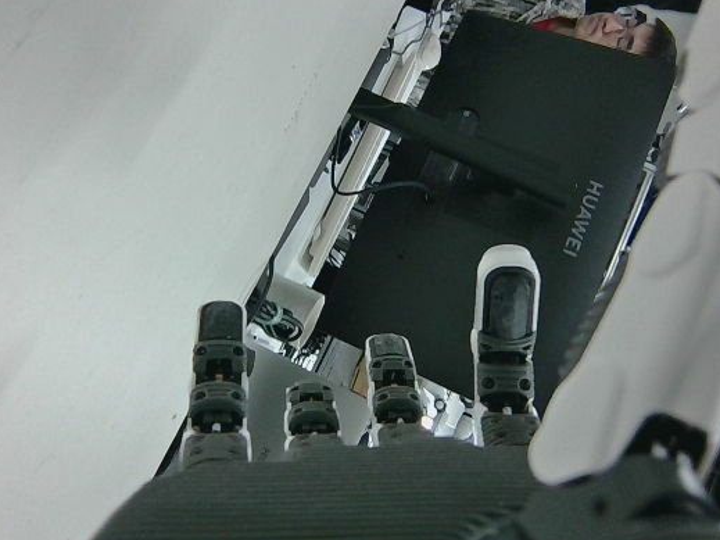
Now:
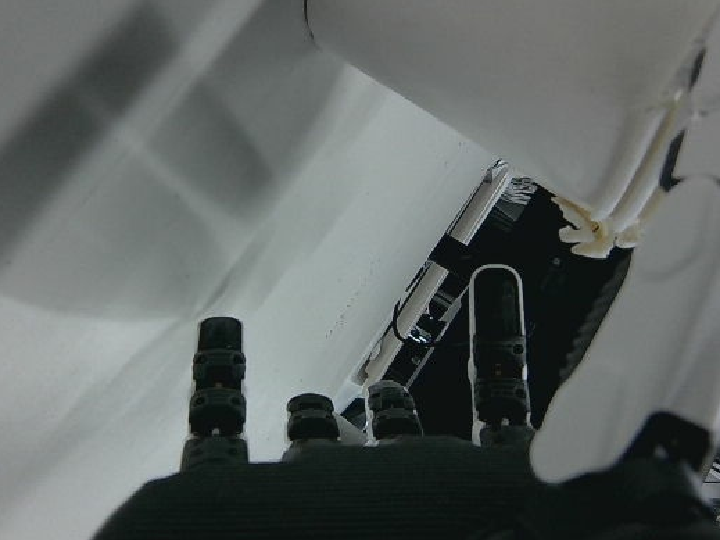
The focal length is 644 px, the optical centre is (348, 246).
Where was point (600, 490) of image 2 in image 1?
on the gripper
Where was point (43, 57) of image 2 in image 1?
out of view
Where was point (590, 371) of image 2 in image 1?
on the gripper
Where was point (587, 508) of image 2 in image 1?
on the gripper
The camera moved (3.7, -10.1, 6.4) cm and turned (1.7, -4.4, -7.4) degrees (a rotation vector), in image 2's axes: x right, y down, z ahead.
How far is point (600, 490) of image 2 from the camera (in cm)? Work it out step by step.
Match in image 1: it moves with the camera, so can't triangulate
Depth by eye ≈ 7.3 cm
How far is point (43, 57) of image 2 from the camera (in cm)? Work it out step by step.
Match in image 1: out of view, so can't triangulate
Depth by eye ≈ 9.9 cm
